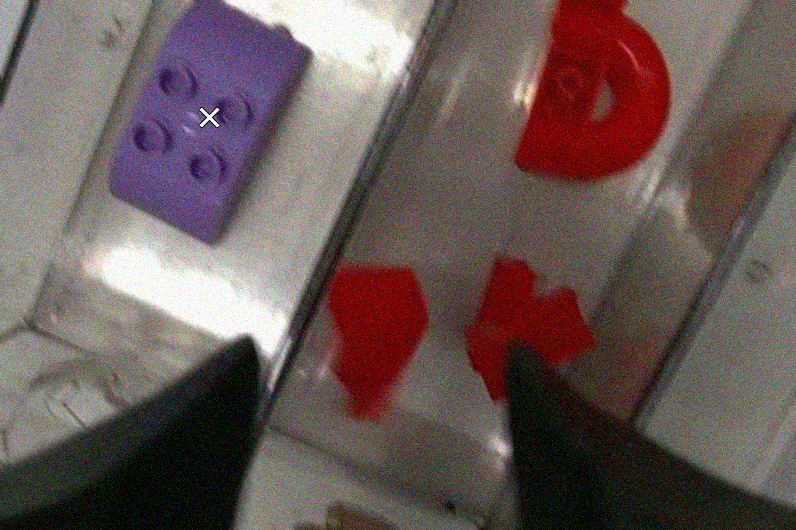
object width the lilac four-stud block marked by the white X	0.03 metres
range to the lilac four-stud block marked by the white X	0.20 metres
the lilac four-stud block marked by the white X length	0.06 metres
